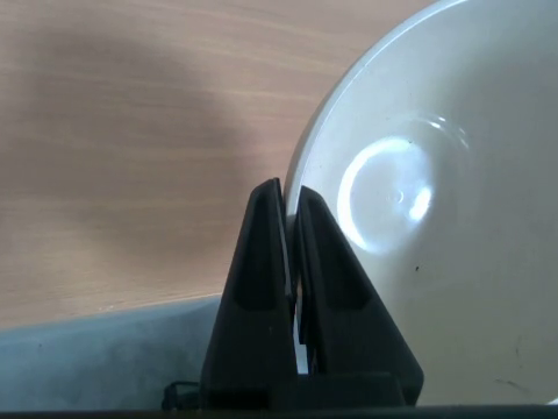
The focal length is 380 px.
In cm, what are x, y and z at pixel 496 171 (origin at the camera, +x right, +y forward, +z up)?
(10.5, 18.8, 1.8)

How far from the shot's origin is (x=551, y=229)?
18.3 cm

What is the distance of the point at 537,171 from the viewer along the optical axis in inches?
7.14

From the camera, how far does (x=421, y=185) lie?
191mm

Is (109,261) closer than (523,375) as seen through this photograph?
No

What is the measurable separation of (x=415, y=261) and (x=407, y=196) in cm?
3.3

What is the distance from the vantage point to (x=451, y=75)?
0.160m

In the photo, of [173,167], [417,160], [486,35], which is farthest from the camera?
[173,167]

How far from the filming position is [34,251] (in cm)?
20.0

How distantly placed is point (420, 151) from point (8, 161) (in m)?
0.221

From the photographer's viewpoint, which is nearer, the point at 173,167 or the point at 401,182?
the point at 401,182

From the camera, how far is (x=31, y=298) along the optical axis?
196 mm

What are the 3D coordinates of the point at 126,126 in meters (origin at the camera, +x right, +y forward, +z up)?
(-0.100, 0.243, 0.054)

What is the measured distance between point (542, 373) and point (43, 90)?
0.298 meters

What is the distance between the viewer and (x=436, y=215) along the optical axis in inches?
7.68

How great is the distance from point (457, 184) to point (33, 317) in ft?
0.760

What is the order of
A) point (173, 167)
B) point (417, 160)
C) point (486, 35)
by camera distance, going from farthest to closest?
point (173, 167) → point (417, 160) → point (486, 35)

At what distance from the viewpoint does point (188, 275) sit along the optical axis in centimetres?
23.8

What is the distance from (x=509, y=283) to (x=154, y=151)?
21.5cm

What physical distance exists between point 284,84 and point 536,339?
24.2 centimetres

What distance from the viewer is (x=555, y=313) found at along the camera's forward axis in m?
0.175

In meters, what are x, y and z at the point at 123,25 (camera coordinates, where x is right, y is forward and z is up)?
(-0.108, 0.259, 0.129)

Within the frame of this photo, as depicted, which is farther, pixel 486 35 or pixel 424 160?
pixel 424 160
